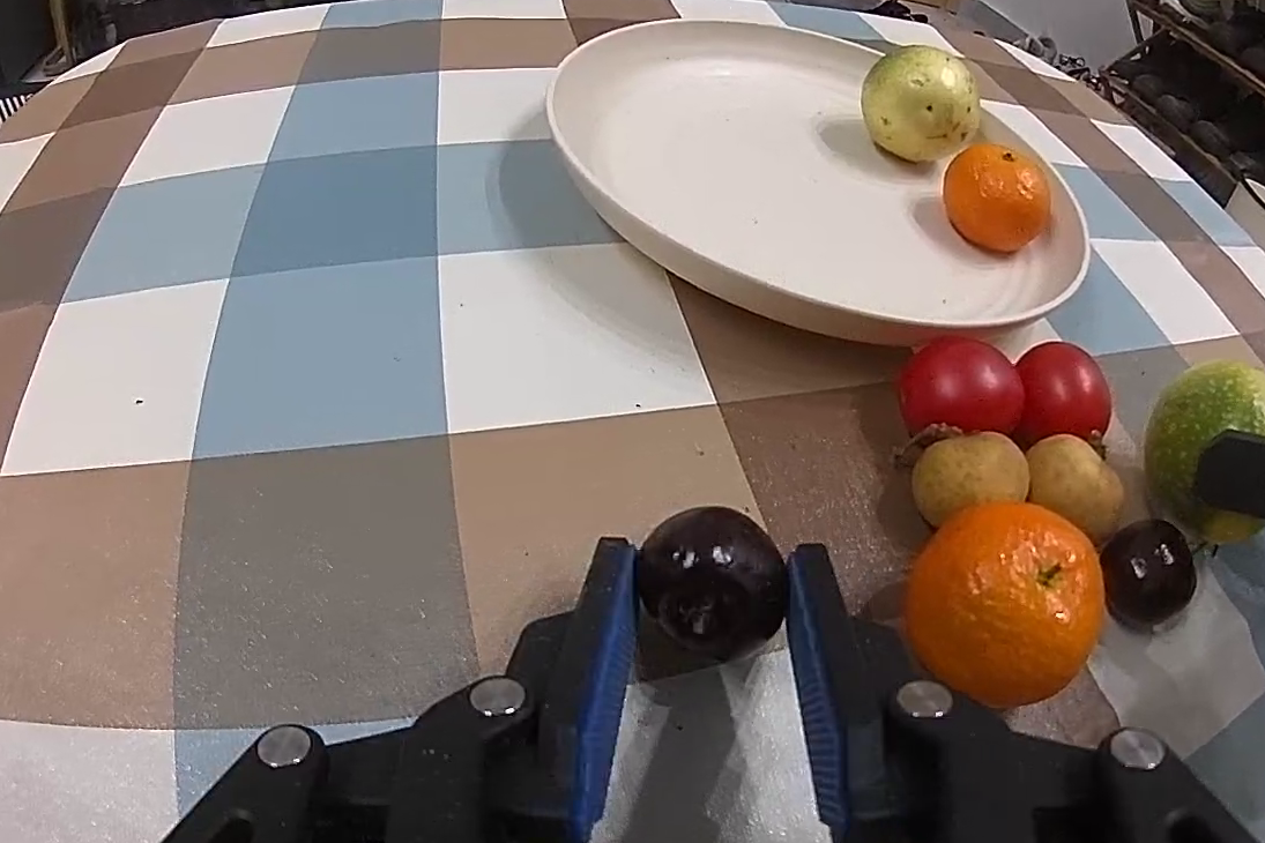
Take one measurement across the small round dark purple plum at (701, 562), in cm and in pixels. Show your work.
Actual size ≈ 2.9 cm
Edges: (677, 513), (747, 651)
Size in pixels = sqrt((747 - 677)^2 + (651 - 513)^2) = 155 px
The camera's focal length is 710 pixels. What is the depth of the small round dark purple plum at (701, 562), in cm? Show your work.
Depth = focal length * actual size / size in pixels = 710 * 2.9 / 155 = 13.3 cm
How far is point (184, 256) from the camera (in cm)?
20.7
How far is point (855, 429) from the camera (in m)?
0.216
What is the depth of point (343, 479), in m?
0.168
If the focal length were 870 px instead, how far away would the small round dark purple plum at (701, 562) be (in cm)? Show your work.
Depth = focal length * actual size / size in pixels = 870 * 2.9 / 155 = 16.3 cm
